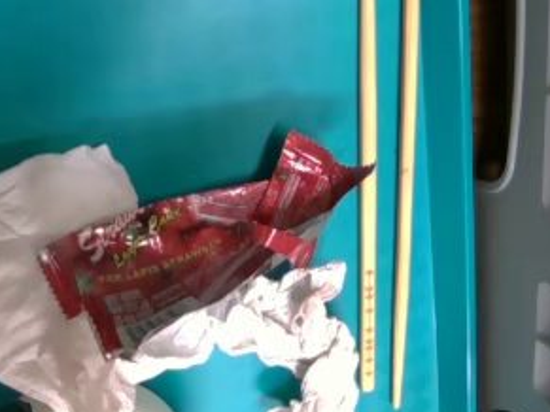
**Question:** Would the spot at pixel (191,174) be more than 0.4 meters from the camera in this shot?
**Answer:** No

